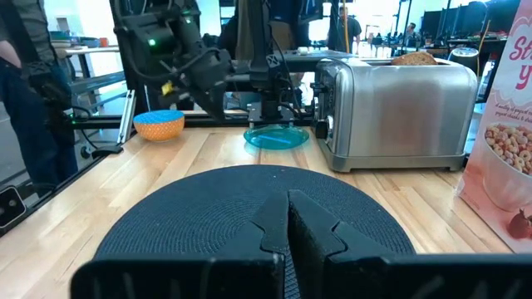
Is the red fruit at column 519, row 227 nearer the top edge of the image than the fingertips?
No.
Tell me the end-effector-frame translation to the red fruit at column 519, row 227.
289 mm to the right; 137 mm down; 165 mm forward.
